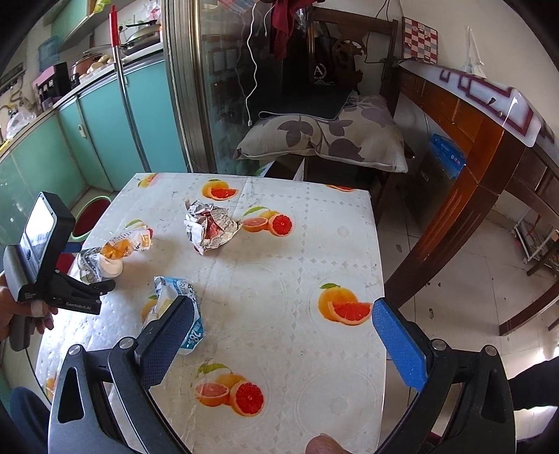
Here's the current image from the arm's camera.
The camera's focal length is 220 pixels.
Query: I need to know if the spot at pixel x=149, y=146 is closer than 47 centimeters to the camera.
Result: nope
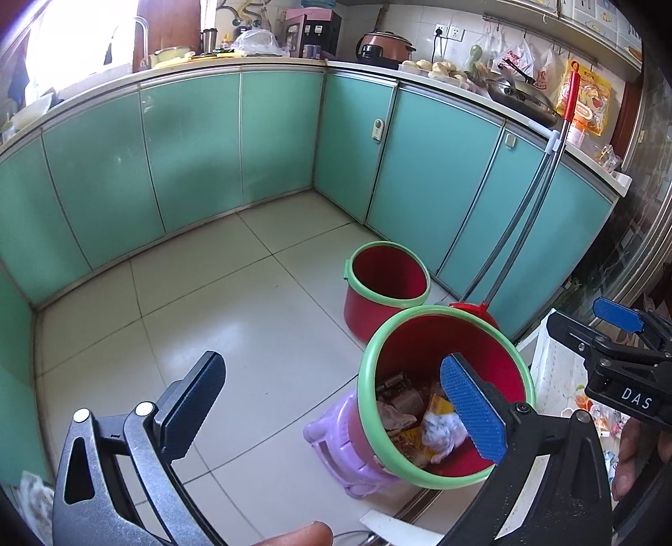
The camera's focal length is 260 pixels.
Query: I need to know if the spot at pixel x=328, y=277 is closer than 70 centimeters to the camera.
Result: nope
